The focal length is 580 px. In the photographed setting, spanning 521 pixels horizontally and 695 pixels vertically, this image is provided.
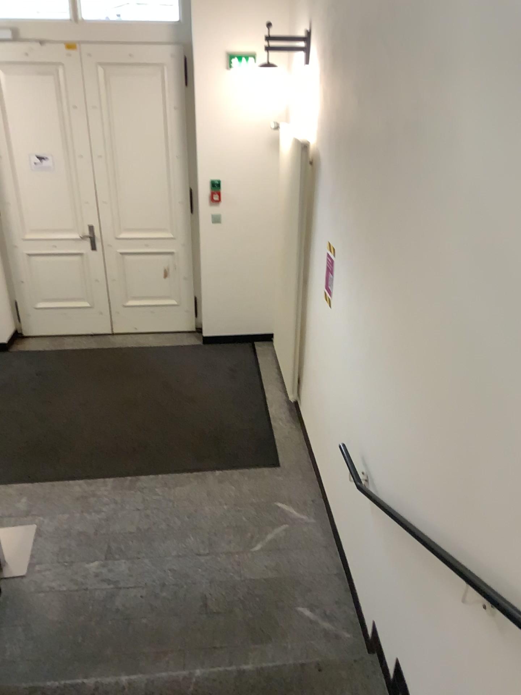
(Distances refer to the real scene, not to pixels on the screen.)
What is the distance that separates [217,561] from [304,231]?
231 cm

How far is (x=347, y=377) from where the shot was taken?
10.7 ft

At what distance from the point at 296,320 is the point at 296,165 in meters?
1.17

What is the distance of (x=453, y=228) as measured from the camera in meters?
1.80

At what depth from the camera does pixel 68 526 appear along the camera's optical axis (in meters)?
3.63

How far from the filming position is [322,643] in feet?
9.48

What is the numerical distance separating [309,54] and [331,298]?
190 cm

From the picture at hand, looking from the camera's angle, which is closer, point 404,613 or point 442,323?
point 442,323

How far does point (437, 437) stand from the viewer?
1978 mm

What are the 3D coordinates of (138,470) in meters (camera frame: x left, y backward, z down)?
(0.87, -4.14, 0.93)

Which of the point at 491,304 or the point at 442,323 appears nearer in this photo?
the point at 491,304

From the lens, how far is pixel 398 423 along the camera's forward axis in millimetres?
2398

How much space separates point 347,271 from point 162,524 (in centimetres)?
196

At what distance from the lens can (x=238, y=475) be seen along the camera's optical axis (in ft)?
13.4

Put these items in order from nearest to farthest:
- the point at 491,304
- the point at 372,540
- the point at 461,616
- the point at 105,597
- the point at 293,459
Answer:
the point at 491,304 → the point at 461,616 → the point at 372,540 → the point at 105,597 → the point at 293,459

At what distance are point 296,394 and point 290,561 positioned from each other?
1.71 metres

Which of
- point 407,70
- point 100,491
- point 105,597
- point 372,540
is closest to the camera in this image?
point 407,70

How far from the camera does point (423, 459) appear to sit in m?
2.12

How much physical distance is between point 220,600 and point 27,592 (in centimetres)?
107

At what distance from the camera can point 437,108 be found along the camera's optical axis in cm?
190

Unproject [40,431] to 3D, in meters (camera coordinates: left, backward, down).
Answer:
(1.72, -4.54, 0.72)

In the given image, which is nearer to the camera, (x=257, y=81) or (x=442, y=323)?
(x=442, y=323)

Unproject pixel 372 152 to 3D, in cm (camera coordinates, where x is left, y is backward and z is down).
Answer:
(-52, -267, -87)
